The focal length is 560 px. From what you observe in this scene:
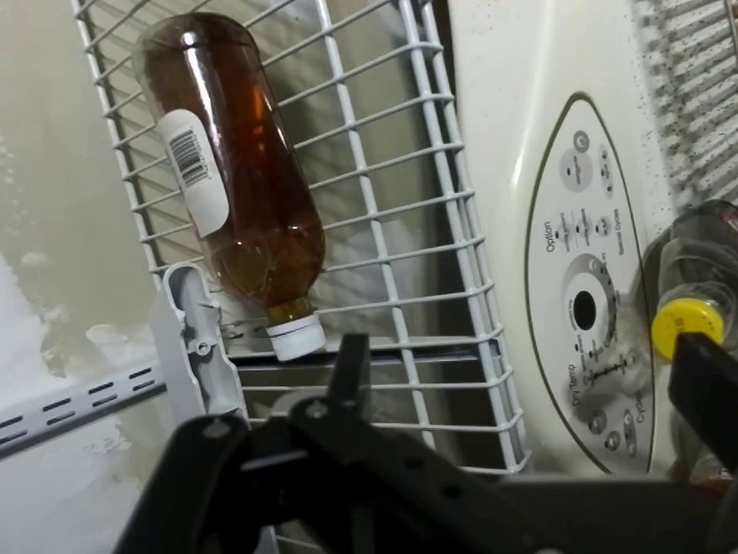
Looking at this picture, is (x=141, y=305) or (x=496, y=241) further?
(x=141, y=305)

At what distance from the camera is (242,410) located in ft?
1.395

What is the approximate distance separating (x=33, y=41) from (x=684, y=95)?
0.527m

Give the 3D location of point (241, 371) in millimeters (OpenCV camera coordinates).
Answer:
(-94, 70, 430)

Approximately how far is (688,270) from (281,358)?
25.1 centimetres

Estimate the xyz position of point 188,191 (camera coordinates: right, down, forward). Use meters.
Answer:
(-0.094, -0.045, 0.305)

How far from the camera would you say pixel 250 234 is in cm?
29.9

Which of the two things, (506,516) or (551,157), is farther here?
(551,157)

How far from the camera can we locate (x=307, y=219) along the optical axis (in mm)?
318

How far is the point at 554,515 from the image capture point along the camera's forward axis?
0.278 feet

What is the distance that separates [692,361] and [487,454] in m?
0.192

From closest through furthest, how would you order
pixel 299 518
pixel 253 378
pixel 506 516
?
pixel 506 516 < pixel 299 518 < pixel 253 378

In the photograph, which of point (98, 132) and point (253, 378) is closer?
point (253, 378)

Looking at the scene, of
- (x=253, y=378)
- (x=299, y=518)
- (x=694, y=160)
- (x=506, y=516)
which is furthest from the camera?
(x=694, y=160)

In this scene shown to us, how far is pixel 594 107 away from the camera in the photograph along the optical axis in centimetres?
46.3

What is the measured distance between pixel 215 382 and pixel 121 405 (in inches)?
3.73

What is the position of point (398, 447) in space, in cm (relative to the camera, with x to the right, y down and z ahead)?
(0.5, 2.9, 9.5)

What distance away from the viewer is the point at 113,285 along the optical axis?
47.6cm

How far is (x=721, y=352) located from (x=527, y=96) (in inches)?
13.89

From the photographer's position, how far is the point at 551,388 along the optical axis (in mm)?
455

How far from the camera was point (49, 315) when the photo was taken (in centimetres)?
44.3

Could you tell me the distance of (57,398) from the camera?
42.6 cm

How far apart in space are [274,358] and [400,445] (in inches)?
13.18
